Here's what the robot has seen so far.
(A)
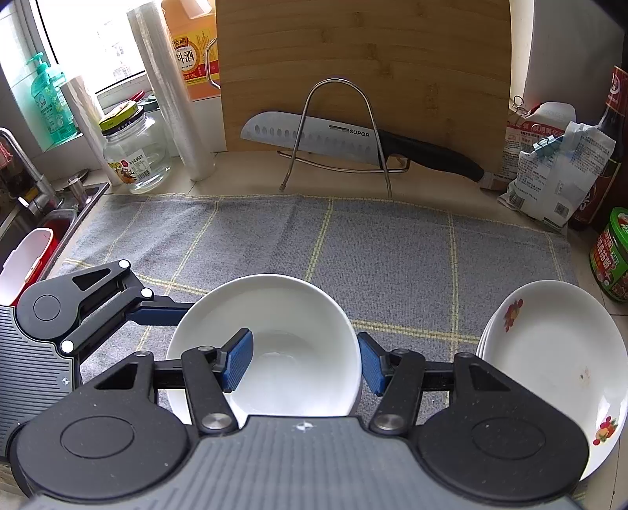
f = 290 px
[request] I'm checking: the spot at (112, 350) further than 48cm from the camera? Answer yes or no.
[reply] No.
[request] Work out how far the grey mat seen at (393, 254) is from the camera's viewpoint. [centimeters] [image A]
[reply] Roughly 29.5cm.
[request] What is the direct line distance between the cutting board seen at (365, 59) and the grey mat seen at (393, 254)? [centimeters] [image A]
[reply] Roughly 22.0cm.
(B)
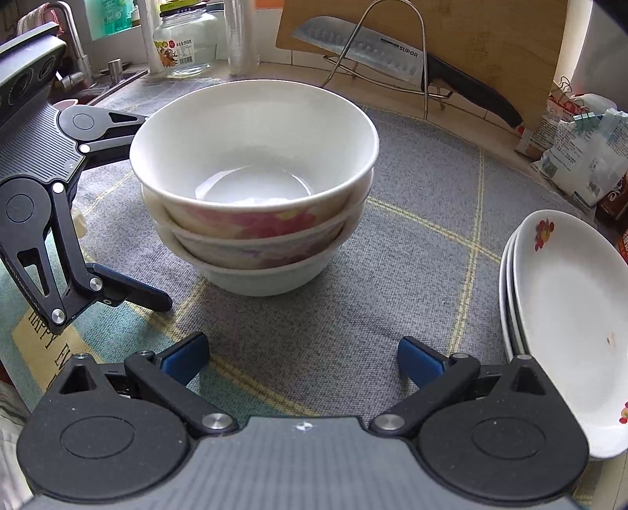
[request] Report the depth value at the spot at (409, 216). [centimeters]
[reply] Roughly 20.7cm.
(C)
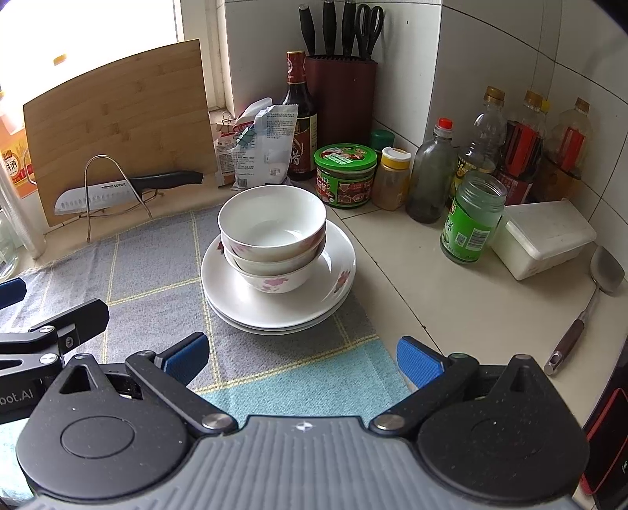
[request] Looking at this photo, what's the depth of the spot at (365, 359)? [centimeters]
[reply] Roughly 29.7cm.
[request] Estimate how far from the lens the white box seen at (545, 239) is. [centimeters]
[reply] Roughly 32.0cm.
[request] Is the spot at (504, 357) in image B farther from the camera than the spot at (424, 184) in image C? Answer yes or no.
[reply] No.
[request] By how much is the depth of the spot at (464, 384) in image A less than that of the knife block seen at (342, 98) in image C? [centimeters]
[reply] 38.1cm.
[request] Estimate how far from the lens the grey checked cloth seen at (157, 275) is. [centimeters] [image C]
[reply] Roughly 38.2cm.
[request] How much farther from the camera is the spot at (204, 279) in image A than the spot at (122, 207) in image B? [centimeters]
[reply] 9.9cm.
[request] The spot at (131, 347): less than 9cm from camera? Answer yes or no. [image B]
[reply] No.
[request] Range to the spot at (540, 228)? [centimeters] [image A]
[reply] Roughly 28.5cm.
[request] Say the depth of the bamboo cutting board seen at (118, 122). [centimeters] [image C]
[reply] Roughly 37.1cm.
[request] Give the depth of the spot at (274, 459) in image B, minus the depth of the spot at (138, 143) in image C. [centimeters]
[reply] -35.9cm.
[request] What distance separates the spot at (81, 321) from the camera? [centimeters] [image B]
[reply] Roughly 15.1cm.
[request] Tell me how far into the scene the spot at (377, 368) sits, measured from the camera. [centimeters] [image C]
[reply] Roughly 28.8cm.
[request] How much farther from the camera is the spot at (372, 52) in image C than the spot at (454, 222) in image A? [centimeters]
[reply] 11.2cm.
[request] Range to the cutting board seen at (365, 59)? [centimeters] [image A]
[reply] Roughly 25.5cm.
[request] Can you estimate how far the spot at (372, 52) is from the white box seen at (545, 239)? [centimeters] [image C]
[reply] Roughly 43.8cm.
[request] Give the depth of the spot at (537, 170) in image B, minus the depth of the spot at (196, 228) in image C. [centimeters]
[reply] -17.7cm.
